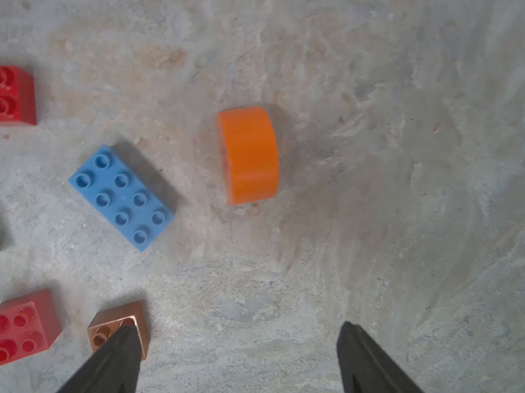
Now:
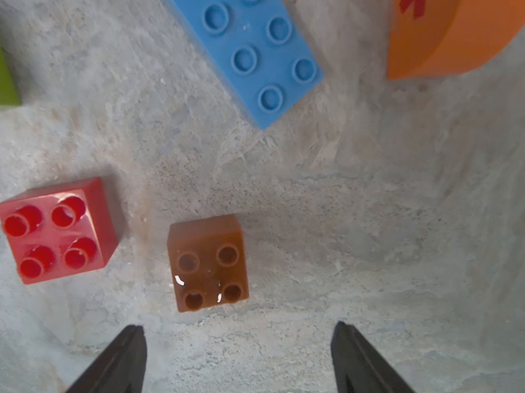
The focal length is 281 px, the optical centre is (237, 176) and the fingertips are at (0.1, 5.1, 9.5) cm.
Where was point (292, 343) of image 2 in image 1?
[194, 389]
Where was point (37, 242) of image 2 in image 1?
[5, 338]
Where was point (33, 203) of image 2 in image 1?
[3, 313]
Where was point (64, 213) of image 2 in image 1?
[21, 318]
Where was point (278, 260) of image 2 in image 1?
[175, 329]
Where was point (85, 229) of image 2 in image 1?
[35, 326]
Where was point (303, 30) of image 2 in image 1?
[168, 186]
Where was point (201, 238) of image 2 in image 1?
[117, 319]
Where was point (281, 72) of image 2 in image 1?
[144, 221]
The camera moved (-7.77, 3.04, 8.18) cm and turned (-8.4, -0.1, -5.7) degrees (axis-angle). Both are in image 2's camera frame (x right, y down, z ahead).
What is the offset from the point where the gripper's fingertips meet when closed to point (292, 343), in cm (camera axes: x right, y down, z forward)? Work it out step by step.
In image 1: (194, 389)
Lens distortion: small
Corrected for the turn = (194, 389) rotated by (8.4, 0.1, 5.7) degrees = (181, 326)
Parallax in x = 181 - 292 = -111 px
Pixels from centre = 181 - 237 = -56 px
Depth = (focal length * move right - pixels from centre * move ahead) / parallax = (281 * (-7.77) - (-56) * 8.18) / (-111) = (-2183.37 - (-458.08)) / (-111) = -1725.29 / (-111) = 15.5 cm
Right of the camera ~ 3.0 cm
Down from the camera ~ 8.6 cm
Offset = (right, down, depth) - fingertips = (3.0, 8.6, 15.5) - (0.1, 5.1, 9.5) = (2.9, 3.5, 6.0) cm
Between the fingers? no
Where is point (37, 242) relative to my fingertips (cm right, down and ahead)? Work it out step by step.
In image 1: (5, 338)
Lens distortion: small
Corrected for the turn = (5, 338) rotated by (8.4, 0.1, 5.7) degrees = (8, 265)
Parallax in x = 8 - 37 = -29 px
Pixels from centre = 8 - 237 = -229 px
Depth = (focal length * move right - pixels from centre * move ahead) / parallax = (281 * (-7.77) - (-229) * 8.18) / (-29) = (-2183.37 - (-1873.22)) / (-29) = -310.15 / (-29) = 10.7 cm
Right of the camera ~ -7.6 cm
Down from the camera ~ 2.3 cm
Offset = (right, down, depth) - fingertips = (-7.6, 2.3, 10.7) - (0.1, 5.1, 9.5) = (-7.7, -2.8, 1.2) cm
Between the fingers? no
